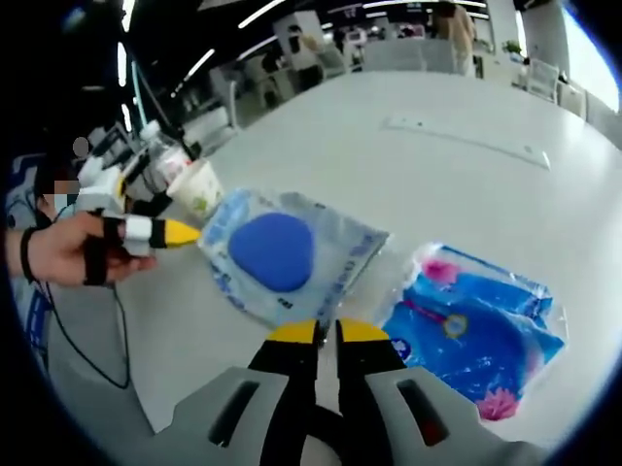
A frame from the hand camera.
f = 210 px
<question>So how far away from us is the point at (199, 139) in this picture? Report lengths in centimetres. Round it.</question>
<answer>154 centimetres, roughly.</answer>
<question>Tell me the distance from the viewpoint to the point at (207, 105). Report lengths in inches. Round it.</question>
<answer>It's roughly 128 inches from the lens.</answer>
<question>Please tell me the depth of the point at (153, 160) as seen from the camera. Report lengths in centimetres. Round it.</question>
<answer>22 centimetres or so.</answer>
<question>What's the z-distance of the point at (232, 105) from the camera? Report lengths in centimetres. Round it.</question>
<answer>The point at (232, 105) sits about 112 centimetres away.</answer>
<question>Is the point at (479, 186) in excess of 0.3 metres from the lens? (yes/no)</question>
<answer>no</answer>
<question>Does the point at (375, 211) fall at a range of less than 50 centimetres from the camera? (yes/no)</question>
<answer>yes</answer>
